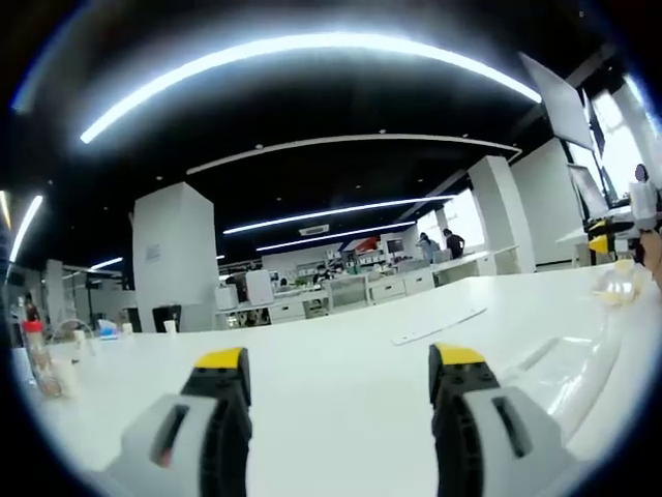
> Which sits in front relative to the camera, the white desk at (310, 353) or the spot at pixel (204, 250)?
the white desk at (310, 353)
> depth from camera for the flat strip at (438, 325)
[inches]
20.0 inches
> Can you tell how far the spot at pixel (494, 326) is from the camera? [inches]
14.3 inches
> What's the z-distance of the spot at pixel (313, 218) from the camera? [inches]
196.0 inches
